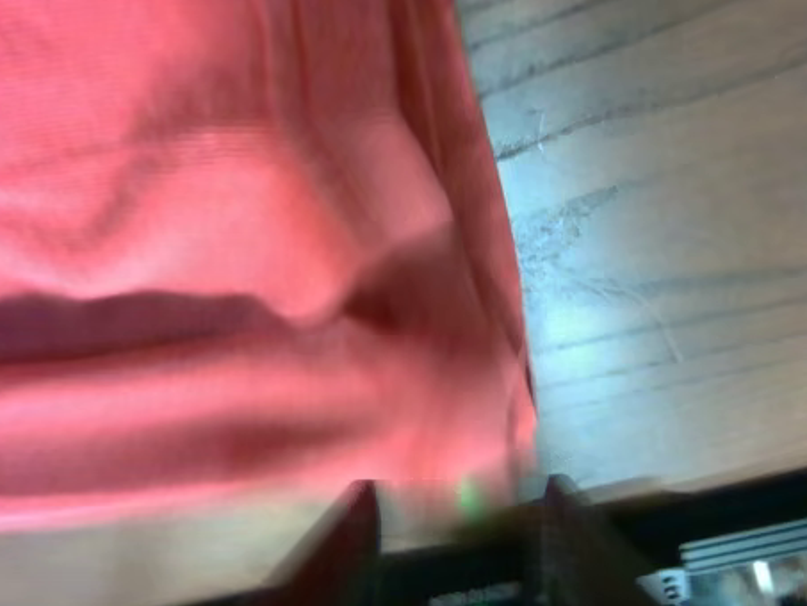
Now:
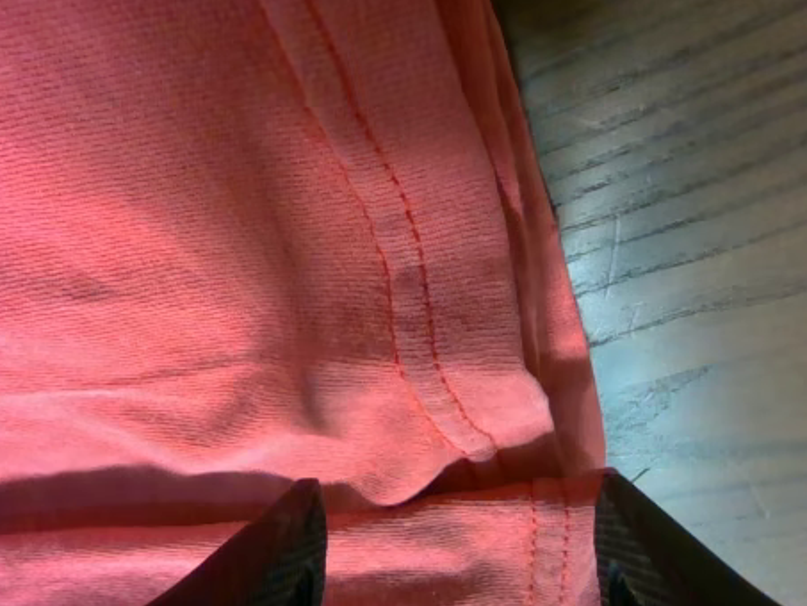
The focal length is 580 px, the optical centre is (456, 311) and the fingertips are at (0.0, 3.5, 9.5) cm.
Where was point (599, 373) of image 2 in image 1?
[509, 192]
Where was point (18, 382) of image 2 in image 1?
out of view
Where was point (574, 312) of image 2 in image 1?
[477, 113]
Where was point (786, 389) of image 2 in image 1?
[694, 213]
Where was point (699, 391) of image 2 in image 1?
[609, 215]
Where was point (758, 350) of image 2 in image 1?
[666, 166]
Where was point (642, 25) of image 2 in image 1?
out of view
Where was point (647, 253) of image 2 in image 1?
[550, 44]
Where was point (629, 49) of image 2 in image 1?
out of view
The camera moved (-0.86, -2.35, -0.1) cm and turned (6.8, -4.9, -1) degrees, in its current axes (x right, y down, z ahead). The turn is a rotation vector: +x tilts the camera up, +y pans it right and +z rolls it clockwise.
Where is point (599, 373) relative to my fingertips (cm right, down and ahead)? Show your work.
Same point in image 1: (509, 192)
Lens distortion: small
Without the rotation = (509, 192) rotated by (-6.8, 4.9, 1) degrees = (560, 263)
Disparity in y = 263 - 373 = -110 px
Pixels from centre = 263 - 311 = -48 px
Depth = (focal length * move down - pixels from centre * move ahead) / disparity = (580 * (-2.35) - (-48) * (-0.1)) / (-110) = (-1363 - 4.8) / (-110) = -1367.8 / (-110) = 12.4 cm
Right of the camera = (x - centre x) * depth / focal length = (599 - 456) * 12.4 / 580 = 3.1 cm
Down from the camera = (y - centre y) * depth / focal length = (373 - 311) * 12.4 / 580 = 1.3 cm
Offset = (right, down, depth) - fingertips = (3.1, 1.3, 12.4) - (0.0, 3.5, 9.5) = (3.1, -2.2, 2.9) cm
Would closing now pinch that exact spot? no
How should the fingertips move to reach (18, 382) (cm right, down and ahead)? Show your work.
Same point in image 1: out of view, so can't triangulate
Depth: about 10.4 cm
Right of the camera = (x - centre x) * depth / focal length = (18 - 456) * 10.4 / 580 = -7.9 cm
Down from the camera = (y - centre y) * depth / focal length = (382 - 311) * 10.4 / 580 = 1.3 cm
Offset = (right, down, depth) - fingertips = (-7.9, 1.3, 10.4) - (0.0, 3.5, 9.5) = (-7.9, -2.2, 0.9) cm
Would closing now pinch that exact spot? no
